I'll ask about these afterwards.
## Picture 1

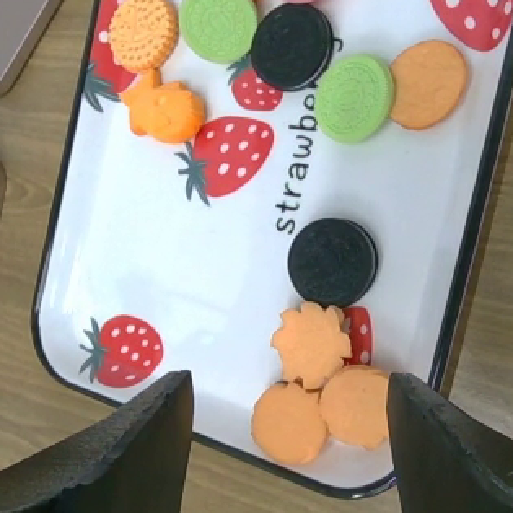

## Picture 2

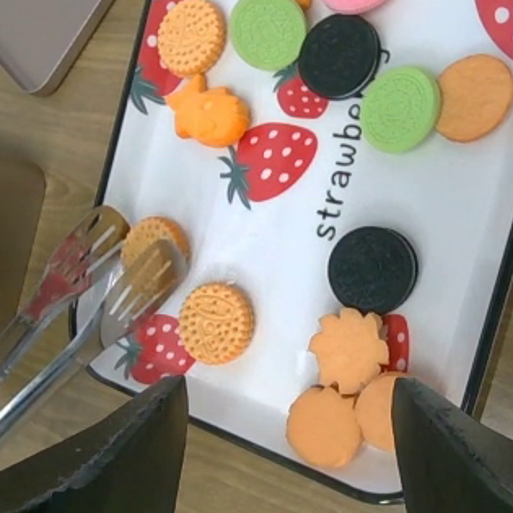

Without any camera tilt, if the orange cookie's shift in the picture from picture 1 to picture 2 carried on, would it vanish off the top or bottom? bottom
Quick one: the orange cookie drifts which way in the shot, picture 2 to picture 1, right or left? right
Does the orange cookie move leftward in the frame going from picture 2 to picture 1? no
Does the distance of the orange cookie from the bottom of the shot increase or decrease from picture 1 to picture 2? decrease
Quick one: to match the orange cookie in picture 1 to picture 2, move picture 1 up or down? down
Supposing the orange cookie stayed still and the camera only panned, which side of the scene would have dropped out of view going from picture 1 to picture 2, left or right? left
